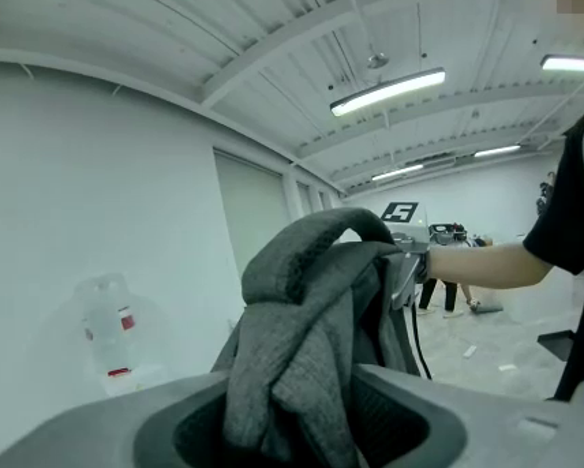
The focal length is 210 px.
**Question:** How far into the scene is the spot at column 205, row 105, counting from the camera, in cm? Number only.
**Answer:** 171

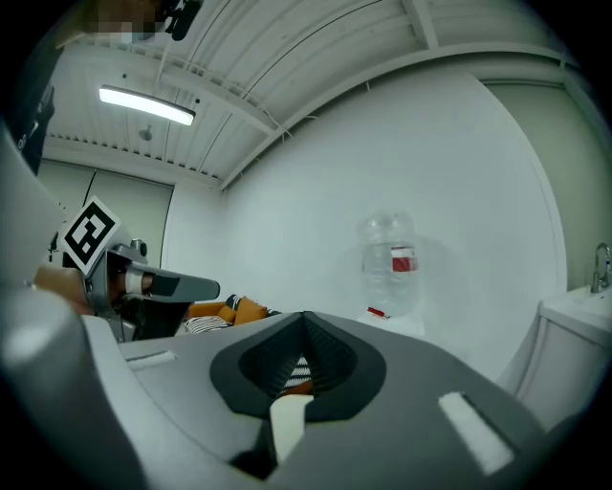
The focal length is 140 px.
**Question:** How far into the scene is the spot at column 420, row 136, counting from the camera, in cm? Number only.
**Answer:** 67

